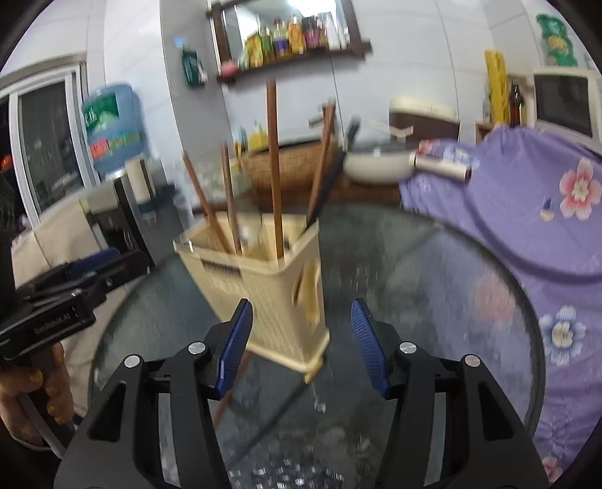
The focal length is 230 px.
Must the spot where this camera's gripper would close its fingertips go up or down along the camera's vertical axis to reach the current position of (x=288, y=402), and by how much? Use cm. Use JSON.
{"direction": "down", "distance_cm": 13.3}

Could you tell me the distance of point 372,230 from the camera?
19.11 inches

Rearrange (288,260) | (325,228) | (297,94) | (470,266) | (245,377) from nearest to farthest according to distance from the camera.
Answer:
1. (288,260)
2. (245,377)
3. (470,266)
4. (325,228)
5. (297,94)

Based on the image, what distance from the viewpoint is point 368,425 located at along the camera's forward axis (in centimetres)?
16.5

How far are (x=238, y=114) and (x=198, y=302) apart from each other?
106.3 cm

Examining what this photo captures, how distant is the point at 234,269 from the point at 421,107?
88.9 cm

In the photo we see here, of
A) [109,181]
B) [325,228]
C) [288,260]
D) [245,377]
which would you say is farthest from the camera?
[109,181]

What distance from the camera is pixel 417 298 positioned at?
296mm

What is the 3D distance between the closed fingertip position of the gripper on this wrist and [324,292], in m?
0.226

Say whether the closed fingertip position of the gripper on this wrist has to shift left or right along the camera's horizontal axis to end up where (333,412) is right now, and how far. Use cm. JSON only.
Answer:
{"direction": "right", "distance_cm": 3.2}

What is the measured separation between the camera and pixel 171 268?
19.43 inches

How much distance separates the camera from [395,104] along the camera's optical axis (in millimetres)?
740

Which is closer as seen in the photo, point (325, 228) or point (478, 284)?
point (478, 284)

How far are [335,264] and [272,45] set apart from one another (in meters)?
1.039

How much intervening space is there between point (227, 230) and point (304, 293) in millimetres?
128

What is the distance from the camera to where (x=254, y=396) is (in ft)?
0.704

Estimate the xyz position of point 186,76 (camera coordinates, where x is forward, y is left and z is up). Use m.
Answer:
(0.728, 0.501, 0.729)

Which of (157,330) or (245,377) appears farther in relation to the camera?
(157,330)

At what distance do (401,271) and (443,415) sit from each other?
24.3 cm

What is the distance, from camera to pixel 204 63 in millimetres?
824

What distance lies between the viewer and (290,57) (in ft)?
2.566

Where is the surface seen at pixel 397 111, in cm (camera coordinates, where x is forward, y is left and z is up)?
(72.6, -36.9, 50.1)

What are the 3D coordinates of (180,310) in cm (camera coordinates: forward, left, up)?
(36.1, 21.4, -12.1)

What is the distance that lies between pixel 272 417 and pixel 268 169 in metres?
0.711

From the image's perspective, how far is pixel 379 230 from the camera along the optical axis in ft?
1.571

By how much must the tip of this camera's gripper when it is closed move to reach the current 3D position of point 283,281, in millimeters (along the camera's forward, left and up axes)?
(31, 13, 10)

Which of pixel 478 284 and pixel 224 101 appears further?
pixel 224 101
